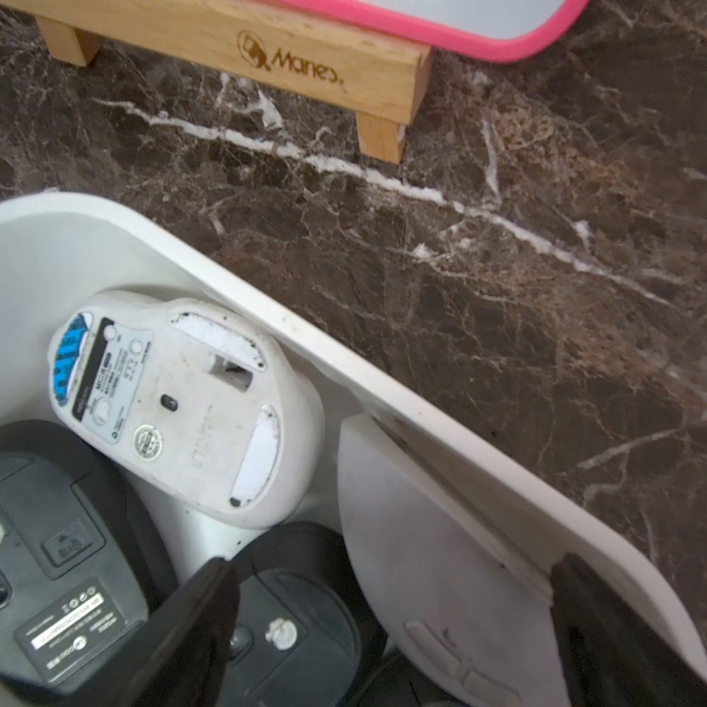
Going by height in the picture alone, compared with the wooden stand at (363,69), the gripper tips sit lower.
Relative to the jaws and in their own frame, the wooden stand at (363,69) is 9 millimetres to the left, 107 millimetres up and 89 millimetres forward.
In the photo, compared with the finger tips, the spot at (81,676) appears lower.
